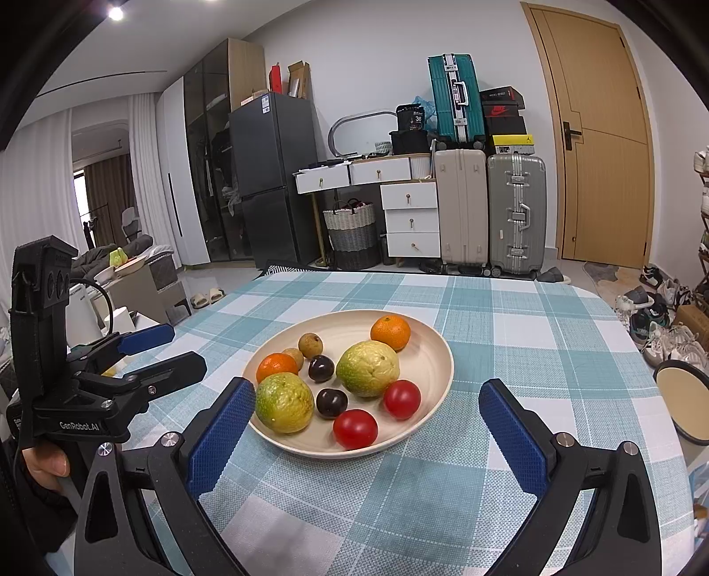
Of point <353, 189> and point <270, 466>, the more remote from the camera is point <353, 189>.
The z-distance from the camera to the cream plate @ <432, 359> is 255 mm.
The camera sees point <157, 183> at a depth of 2291 mm.
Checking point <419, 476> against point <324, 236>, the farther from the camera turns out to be point <324, 236>.
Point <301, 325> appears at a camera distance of 315 mm.
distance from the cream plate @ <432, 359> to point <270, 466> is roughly 175 mm
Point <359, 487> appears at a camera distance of 155 mm.
